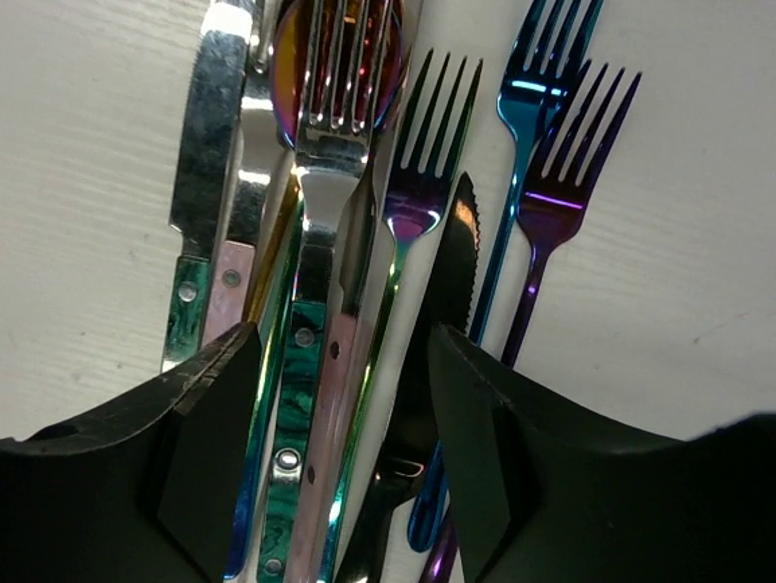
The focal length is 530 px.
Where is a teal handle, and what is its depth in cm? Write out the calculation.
Position in the image: (301, 357)
Edges: (274, 442), (306, 446)
Span in pixels = √((306 − 274)² + (446 − 442)²) = 32 px
Physical span ≈ 1.1 cm
Depth = focal length × physical span ÷ span in pixels = 530 × 1.1 ÷ 32 = 18.2 cm
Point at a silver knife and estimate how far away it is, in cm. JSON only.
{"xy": [206, 173], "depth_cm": 18.2}
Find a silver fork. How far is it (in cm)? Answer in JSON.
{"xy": [335, 139], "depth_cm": 17.3}
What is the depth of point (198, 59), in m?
0.18
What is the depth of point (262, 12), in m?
0.18
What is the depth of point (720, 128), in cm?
17.9
